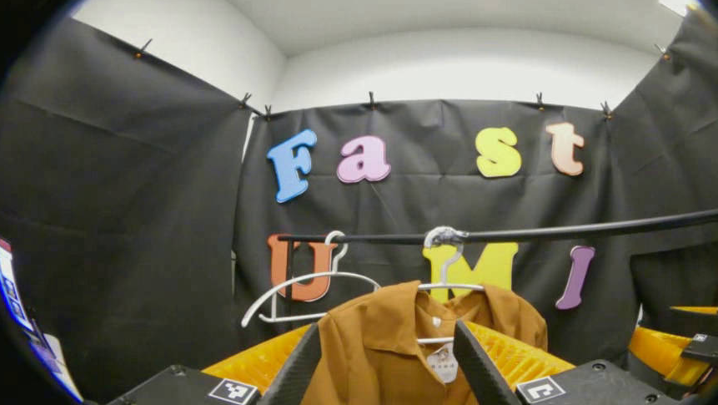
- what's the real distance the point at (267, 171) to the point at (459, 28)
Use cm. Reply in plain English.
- Somewhere around 206.5 cm.
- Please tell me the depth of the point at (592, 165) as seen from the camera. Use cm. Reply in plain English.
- It's 71.4 cm away.
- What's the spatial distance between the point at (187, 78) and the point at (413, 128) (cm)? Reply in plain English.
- Somewhere around 109.1 cm.
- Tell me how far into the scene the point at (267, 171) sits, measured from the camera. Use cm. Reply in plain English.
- Roughly 115.0 cm.
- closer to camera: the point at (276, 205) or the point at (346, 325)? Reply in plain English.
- The point at (346, 325) is closer.
